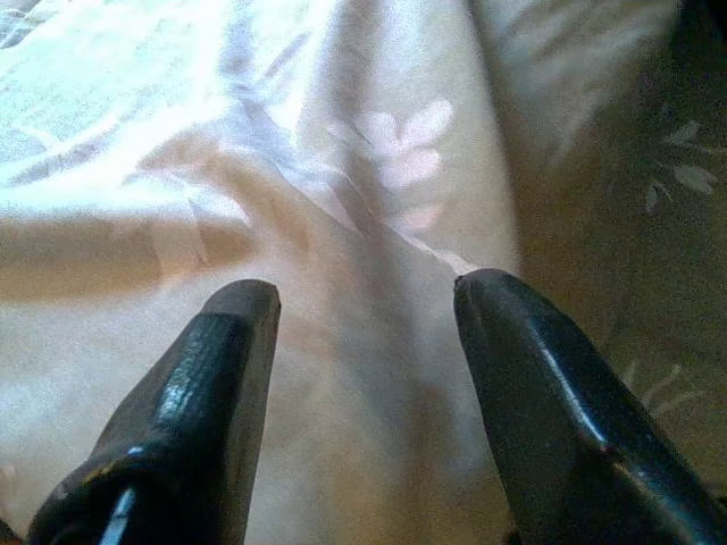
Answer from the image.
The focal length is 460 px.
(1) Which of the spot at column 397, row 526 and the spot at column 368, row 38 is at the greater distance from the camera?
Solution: Farther: the spot at column 368, row 38
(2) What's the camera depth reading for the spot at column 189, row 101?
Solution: About 0.195 m from the camera.
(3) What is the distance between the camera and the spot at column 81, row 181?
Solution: About 0.175 m from the camera.
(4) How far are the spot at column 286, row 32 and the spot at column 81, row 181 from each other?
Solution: That's roughly 0.109 m.
